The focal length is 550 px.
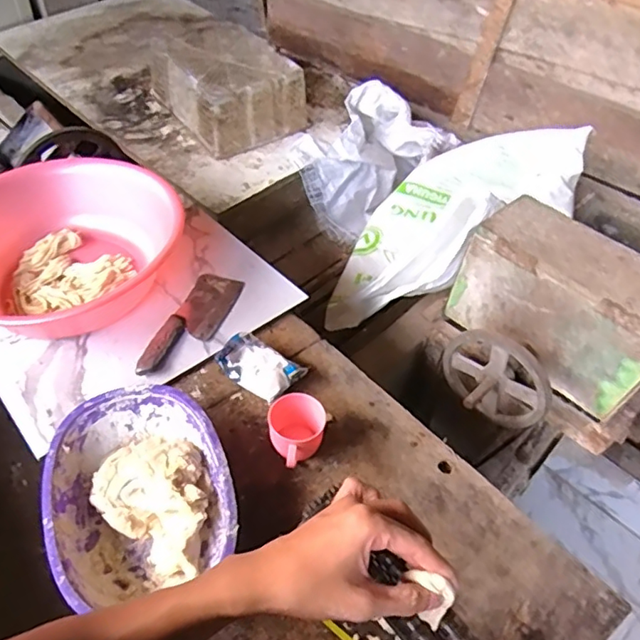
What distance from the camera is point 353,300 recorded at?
127.0 centimetres

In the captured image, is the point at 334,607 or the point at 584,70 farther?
the point at 584,70

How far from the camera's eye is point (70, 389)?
790 mm

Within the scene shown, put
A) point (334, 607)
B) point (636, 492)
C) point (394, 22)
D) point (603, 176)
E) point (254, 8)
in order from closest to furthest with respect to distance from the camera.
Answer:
point (334, 607), point (636, 492), point (603, 176), point (394, 22), point (254, 8)

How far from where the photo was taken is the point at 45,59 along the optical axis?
2.036m

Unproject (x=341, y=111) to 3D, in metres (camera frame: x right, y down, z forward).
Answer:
(0.060, -0.672, 1.884)

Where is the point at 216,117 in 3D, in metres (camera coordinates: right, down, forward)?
(-0.299, -0.573, 1.605)

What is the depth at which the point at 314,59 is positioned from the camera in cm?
204.6

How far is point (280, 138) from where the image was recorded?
1.769 metres

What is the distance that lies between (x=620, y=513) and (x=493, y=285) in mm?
912

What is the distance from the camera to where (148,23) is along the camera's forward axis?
2.292 m

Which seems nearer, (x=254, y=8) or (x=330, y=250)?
(x=330, y=250)

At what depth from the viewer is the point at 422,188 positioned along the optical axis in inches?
59.96

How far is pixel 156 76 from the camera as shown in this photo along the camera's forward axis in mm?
1840

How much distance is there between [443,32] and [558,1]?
32.4 cm

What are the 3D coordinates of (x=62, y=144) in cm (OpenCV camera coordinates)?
(-52.2, -35.3, 110.0)

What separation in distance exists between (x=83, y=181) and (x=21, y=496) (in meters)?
1.066

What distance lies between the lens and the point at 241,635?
589mm

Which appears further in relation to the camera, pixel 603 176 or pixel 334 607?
pixel 603 176

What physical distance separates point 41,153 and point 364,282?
75.2 centimetres

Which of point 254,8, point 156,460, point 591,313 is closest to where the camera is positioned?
point 156,460

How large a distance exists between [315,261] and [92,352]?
36.44 inches

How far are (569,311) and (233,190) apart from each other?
97.6 centimetres
